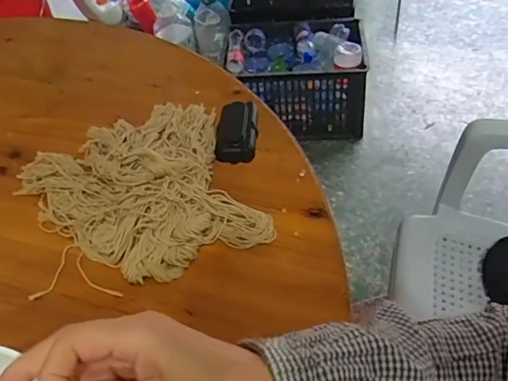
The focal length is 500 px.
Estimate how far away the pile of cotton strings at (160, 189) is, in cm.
58.5
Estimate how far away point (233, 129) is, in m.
0.643
